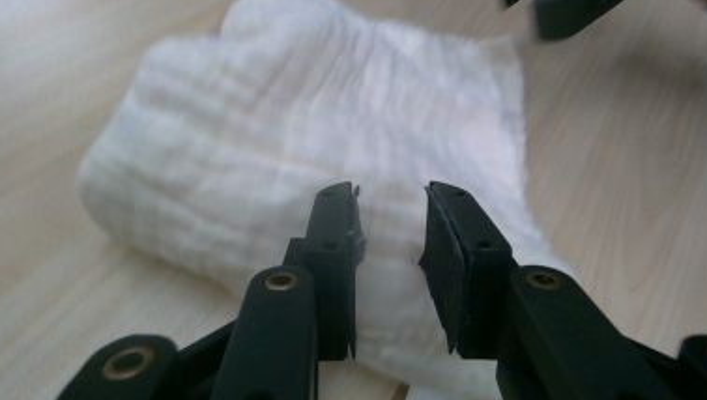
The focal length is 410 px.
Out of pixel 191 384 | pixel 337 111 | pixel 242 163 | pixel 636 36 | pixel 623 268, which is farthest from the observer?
pixel 636 36

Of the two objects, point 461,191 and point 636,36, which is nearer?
point 461,191

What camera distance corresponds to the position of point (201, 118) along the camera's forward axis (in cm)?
11.9

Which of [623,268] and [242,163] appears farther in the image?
[623,268]

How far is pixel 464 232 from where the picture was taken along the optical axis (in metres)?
0.081

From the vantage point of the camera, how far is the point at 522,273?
7.4cm

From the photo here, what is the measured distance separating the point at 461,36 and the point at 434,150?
3.73 inches

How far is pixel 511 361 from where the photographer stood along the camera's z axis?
0.242 feet

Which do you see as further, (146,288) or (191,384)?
(146,288)

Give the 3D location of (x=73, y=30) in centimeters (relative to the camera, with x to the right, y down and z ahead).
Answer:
(-11.4, -6.9, 16.3)

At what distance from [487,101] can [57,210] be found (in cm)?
17.9

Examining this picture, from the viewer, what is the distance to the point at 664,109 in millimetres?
237

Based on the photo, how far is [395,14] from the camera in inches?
8.59

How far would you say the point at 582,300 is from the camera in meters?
0.066

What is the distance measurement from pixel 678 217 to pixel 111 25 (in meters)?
0.274

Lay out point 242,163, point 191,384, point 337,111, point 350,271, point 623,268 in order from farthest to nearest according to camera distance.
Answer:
point 623,268, point 337,111, point 242,163, point 350,271, point 191,384

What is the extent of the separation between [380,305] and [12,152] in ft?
0.432

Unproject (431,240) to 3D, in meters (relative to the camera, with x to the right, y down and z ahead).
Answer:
(0.019, 0.010, 0.098)

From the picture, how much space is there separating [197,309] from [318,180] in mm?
54

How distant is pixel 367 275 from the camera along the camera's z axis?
0.351 feet

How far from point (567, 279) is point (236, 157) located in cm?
8.6

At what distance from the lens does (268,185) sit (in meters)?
0.110

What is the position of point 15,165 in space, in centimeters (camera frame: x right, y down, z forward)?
(-11.1, -1.1, 13.2)
